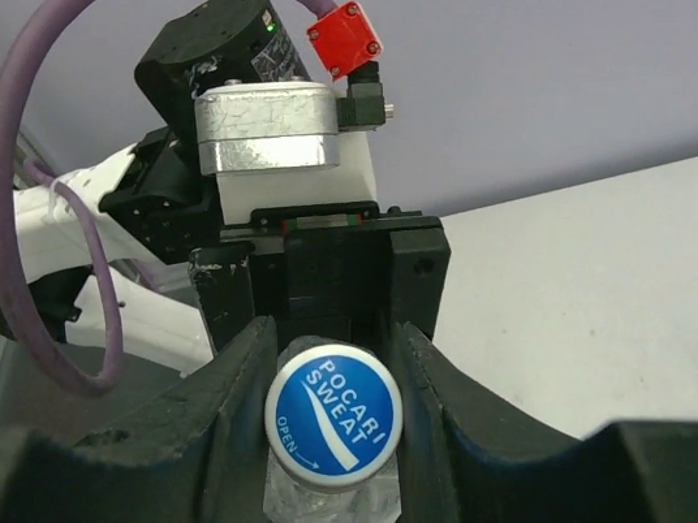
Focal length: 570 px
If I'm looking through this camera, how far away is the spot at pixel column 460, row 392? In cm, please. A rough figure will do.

It's roughly 10 centimetres from the lens.

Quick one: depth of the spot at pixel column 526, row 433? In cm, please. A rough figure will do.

About 8 centimetres.

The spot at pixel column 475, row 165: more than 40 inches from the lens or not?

no

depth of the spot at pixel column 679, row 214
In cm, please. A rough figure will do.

It's 72 centimetres away.

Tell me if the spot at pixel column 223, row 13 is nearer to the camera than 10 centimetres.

no

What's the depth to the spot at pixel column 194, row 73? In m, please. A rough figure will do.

Around 0.23 metres.

